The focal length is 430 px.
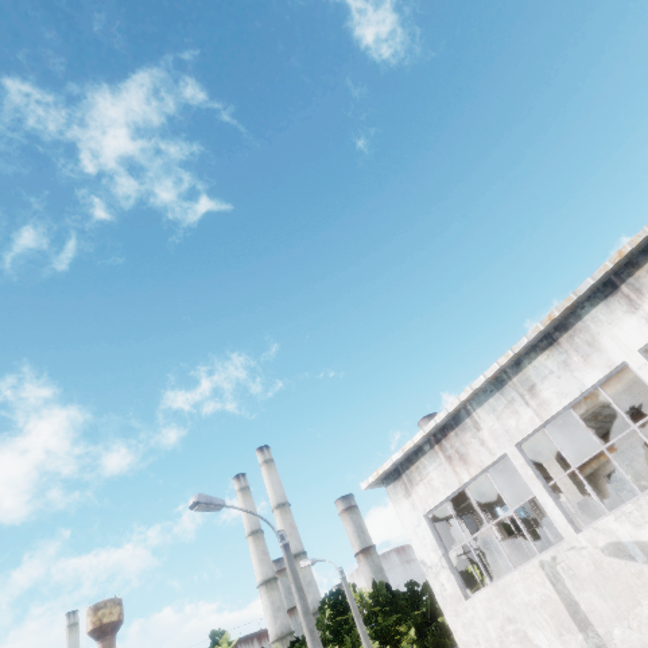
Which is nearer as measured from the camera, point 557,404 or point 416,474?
point 557,404

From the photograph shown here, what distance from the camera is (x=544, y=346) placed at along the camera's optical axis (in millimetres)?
11648

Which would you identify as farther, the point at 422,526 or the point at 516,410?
the point at 422,526

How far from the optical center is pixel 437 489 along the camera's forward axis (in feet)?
44.4

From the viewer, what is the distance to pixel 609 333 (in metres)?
10.4

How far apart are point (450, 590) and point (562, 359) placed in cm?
778

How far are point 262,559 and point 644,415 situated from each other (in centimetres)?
4750

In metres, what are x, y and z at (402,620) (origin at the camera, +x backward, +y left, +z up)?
(-28.58, -5.49, -20.44)

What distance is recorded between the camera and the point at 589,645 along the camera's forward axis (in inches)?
375

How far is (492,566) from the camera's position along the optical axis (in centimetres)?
3009

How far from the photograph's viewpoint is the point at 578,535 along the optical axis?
1014 centimetres

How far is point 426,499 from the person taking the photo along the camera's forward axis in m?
13.8

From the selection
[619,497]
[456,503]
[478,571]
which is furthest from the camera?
[478,571]

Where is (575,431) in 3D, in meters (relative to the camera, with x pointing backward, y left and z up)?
(-22.39, -14.02, -6.01)

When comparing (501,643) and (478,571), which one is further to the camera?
(478,571)

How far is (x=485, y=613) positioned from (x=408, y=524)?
134 inches

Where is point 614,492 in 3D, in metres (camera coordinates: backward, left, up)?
(-24.32, -17.81, -10.32)

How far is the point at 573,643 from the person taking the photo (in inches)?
386

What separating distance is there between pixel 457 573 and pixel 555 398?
625cm

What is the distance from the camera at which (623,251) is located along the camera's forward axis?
1014 cm

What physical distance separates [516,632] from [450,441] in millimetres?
5310

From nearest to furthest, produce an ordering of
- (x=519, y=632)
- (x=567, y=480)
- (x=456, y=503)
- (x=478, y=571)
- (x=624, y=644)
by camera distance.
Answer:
(x=624, y=644) → (x=519, y=632) → (x=567, y=480) → (x=456, y=503) → (x=478, y=571)

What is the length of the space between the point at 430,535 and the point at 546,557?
375 centimetres
